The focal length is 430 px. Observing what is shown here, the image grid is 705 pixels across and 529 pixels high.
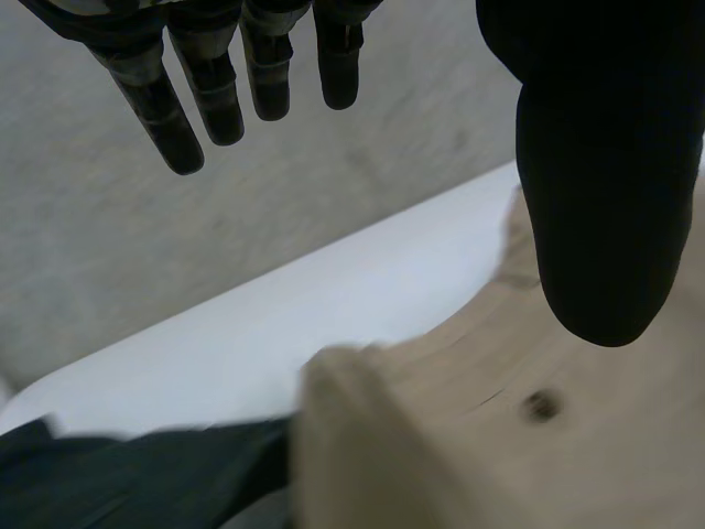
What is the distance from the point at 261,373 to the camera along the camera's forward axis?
0.412m

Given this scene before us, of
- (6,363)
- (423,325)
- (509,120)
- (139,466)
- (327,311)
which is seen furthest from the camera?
(509,120)

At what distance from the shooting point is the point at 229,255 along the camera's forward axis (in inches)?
25.91

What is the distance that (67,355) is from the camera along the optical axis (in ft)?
2.030

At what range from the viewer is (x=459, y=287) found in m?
0.417

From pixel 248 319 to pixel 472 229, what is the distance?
299 millimetres

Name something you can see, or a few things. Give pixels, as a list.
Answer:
- dark button [540, 407]
- tan cloth [529, 430]

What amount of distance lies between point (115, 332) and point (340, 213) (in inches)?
15.10

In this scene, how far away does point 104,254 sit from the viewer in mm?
601

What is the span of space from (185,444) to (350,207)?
47.6cm

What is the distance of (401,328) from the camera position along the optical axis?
39.1 centimetres

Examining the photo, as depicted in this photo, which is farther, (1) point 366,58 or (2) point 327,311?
(1) point 366,58

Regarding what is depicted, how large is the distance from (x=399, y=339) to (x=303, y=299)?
0.191 m

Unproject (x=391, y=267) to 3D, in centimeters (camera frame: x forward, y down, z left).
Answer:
(52.2, -0.1, -4.6)

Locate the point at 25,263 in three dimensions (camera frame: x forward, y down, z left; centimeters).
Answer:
(57.4, -0.6, 43.9)

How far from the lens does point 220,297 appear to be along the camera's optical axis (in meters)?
0.658

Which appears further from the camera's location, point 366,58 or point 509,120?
point 509,120

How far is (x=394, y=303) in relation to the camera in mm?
438
